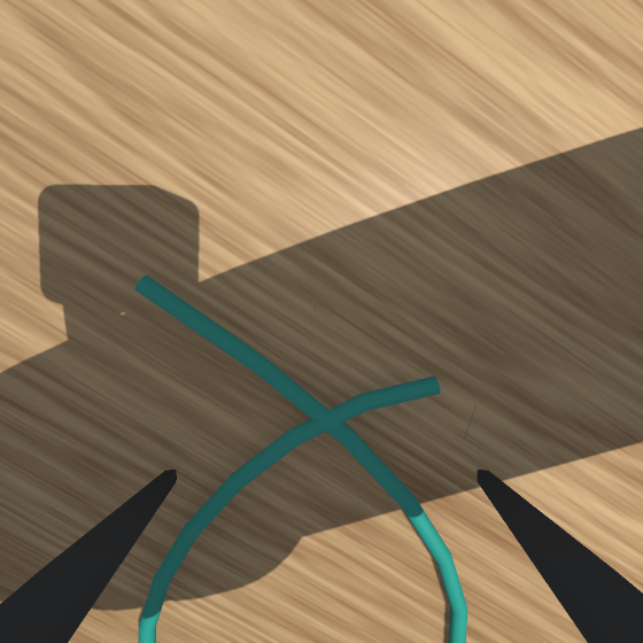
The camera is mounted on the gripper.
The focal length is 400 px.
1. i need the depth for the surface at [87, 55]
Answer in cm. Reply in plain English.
The camera is 11.9 cm from the surface at [87, 55].
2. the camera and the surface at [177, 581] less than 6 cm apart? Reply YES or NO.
NO
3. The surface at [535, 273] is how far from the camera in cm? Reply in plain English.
Roughly 13.1 cm from the viewpoint.
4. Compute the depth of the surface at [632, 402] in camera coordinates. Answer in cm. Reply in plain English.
13.8 cm.
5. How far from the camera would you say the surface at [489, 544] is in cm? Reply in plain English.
About 14.5 cm.
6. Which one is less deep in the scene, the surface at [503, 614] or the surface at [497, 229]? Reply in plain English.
It's the surface at [497, 229].
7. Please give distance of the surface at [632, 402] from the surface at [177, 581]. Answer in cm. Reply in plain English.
About 17.0 cm, straight-line.
